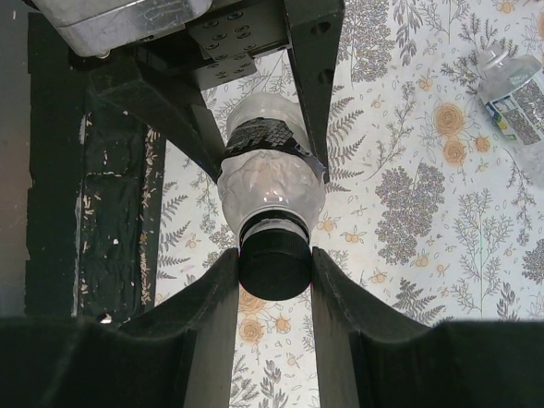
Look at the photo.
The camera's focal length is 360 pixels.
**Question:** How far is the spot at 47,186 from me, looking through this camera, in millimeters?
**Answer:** 405 mm

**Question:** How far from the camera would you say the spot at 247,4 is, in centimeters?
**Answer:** 14 cm

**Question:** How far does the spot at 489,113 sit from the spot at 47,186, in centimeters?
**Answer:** 52 cm

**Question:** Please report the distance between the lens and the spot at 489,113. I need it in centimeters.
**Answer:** 43 cm

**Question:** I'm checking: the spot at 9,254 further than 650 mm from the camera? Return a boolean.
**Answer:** false

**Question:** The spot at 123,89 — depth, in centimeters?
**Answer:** 15 cm

